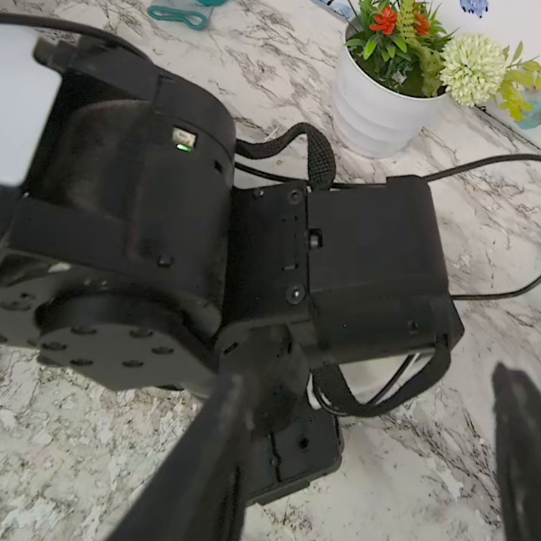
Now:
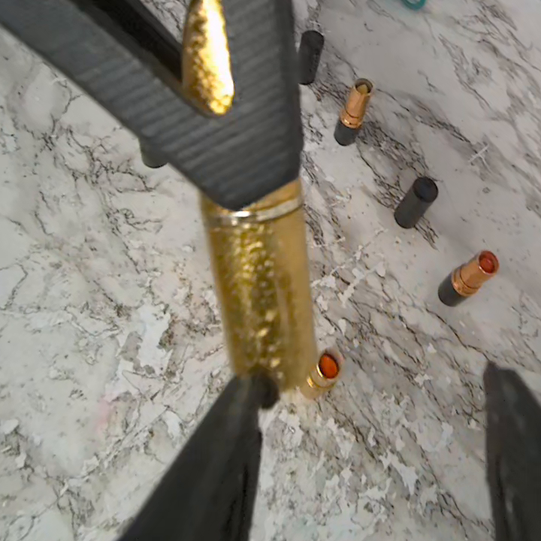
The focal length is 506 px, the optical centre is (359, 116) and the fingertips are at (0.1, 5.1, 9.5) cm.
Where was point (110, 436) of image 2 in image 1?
out of view
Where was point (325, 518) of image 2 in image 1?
[163, 446]
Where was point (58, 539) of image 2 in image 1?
out of view
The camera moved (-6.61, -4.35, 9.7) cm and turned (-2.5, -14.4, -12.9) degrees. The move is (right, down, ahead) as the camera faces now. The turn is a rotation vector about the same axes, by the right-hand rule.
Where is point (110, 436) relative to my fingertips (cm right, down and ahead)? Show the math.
In image 1: out of view, so can't triangulate
Depth ~ 28.1 cm
Right of the camera ~ -13.9 cm
Down from the camera ~ 16.6 cm
From the fingertips = (right, down, depth) - fingertips = (-13.9, 16.6, 28.1) - (0.1, 5.1, 9.5) = (-14.0, 11.5, 18.6) cm
Between the fingers? no
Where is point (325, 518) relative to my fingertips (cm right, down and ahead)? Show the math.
In image 1: (163, 446)
Lens distortion: small
With the camera's turn undone = (163, 446) rotated by (2.5, 14.4, 12.9) degrees = (243, 359)
Shift in y = 359 - 518 = -159 px
Pixels from centre = 359 - 116 = 243 px
Depth = (focal length * move down - pixels from centre * move ahead) / shift = (506 * (-4.35) - 243 * 9.7) / (-159) = (-2201.1 - 2357.1) / (-159) = -4558.2 / (-159) = 28.7 cm
Right of the camera ~ -2.0 cm
Down from the camera ~ 21.3 cm
From the fingertips = (right, down, depth) - fingertips = (-2.0, 21.3, 28.7) - (0.1, 5.1, 9.5) = (-2.1, 16.2, 19.2) cm
Between the fingers? no
